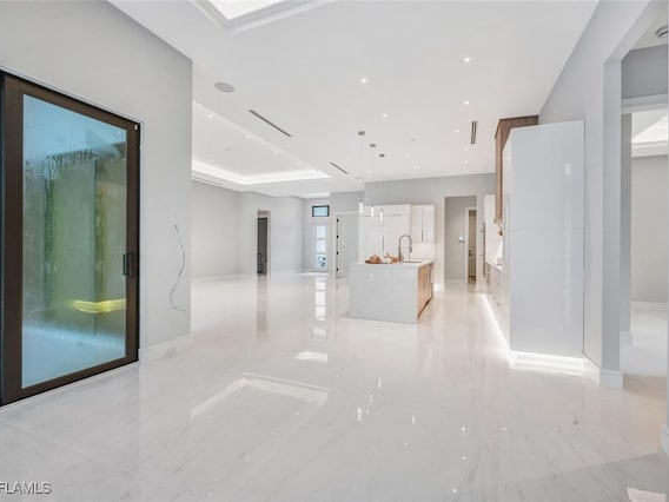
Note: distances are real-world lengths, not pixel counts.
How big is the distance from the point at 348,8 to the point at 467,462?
3.59 metres

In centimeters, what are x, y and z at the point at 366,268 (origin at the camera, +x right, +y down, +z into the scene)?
(54, 28, 526)

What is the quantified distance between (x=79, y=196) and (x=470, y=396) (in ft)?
12.1

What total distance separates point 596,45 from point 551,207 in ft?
4.78

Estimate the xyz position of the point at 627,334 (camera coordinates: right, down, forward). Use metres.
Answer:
(3.69, 1.05, 3.95)

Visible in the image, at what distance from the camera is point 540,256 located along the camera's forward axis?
10.6 feet

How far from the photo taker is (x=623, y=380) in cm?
278

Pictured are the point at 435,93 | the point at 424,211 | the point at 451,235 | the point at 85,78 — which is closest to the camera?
the point at 85,78

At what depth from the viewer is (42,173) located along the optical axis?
2649 mm

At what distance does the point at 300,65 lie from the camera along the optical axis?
154 inches

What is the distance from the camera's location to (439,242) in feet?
32.2

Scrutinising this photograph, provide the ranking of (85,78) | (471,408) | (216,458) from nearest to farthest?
1. (216,458)
2. (471,408)
3. (85,78)

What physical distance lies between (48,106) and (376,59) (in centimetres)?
315

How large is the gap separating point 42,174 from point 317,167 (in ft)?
22.7

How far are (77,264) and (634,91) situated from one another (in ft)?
18.5

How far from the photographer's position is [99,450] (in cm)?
185

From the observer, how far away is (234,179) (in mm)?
11360

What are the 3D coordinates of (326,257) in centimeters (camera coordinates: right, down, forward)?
(-32, 31, 1505)

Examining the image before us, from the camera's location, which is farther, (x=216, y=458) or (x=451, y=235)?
(x=451, y=235)

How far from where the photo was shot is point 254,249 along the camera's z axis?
12508 millimetres

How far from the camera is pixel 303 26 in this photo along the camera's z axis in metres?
3.19

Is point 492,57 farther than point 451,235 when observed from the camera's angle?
No

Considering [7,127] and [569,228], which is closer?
[7,127]
